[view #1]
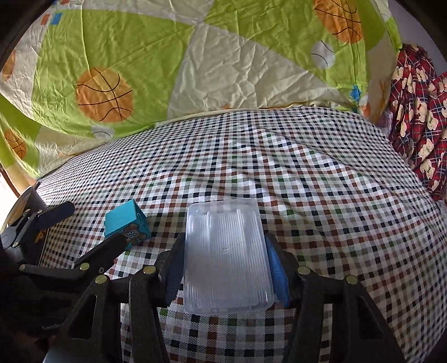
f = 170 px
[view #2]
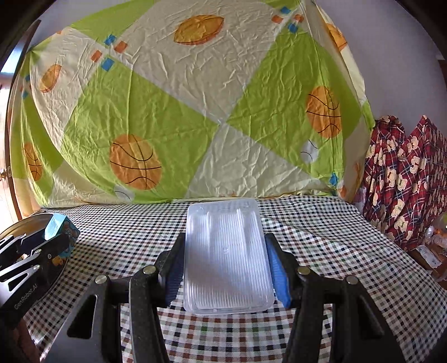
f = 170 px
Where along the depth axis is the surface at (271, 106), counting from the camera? The surface at (271, 106) is at a depth of 393 mm.
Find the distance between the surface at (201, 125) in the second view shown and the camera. The estimated depth of the surface at (201, 125) in the second view shown from the camera is 395 mm.
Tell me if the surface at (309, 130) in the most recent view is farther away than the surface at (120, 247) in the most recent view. Yes
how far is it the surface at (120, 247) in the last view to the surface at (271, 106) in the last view The real-world distance between the surface at (120, 247) in the last view and the surface at (271, 106) in the last view is approximately 472 mm.
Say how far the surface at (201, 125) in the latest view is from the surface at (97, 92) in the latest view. The distance separating the surface at (201, 125) in the latest view and the surface at (97, 92) in the latest view is roughly 333 mm.
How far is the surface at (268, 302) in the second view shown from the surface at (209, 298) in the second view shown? A straight line from the surface at (268, 302) in the second view shown to the surface at (209, 298) in the second view shown would be 35 mm long.
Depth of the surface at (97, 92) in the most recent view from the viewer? Measured from the camera, the surface at (97, 92) in the most recent view is 318 mm away.
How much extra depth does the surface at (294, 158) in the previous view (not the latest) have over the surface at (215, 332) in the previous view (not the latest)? The front-to-back separation from the surface at (215, 332) in the previous view (not the latest) back to the surface at (294, 158) in the previous view (not the latest) is 121 mm.
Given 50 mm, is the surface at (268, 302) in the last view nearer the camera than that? No
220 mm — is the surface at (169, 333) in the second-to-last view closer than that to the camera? Yes
